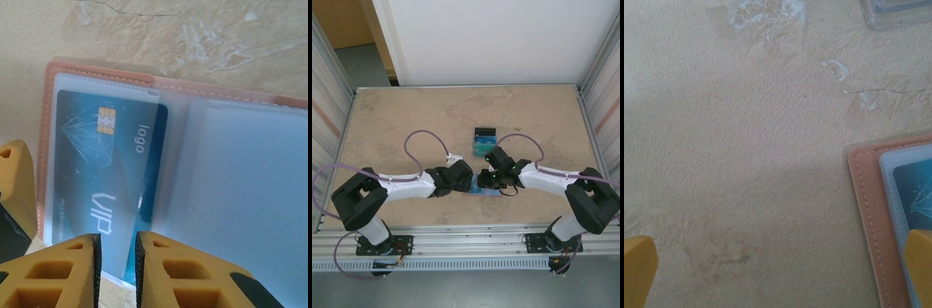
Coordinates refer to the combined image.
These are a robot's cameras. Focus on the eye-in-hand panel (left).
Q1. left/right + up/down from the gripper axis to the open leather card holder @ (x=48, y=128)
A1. Left: 1.5 inches, then up: 0.8 inches.

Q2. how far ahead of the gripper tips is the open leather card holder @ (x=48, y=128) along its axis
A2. 2.4 inches.

